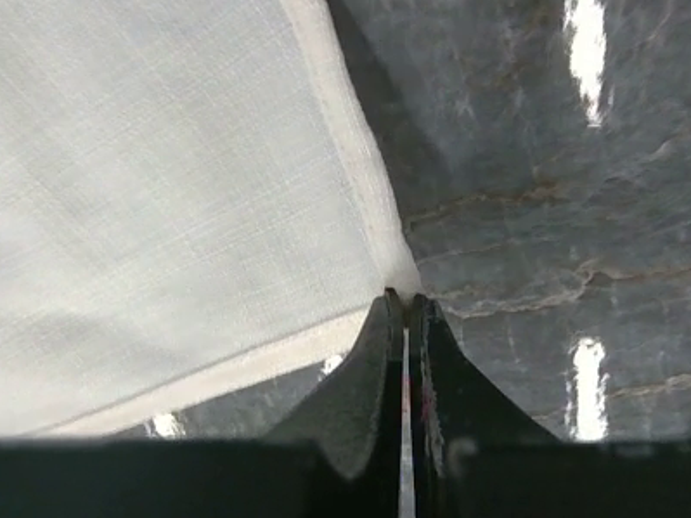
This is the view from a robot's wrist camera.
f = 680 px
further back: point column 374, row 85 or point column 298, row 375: point column 298, row 375
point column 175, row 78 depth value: 157 millimetres
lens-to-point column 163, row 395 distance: 216 millimetres
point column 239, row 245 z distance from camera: 180 millimetres
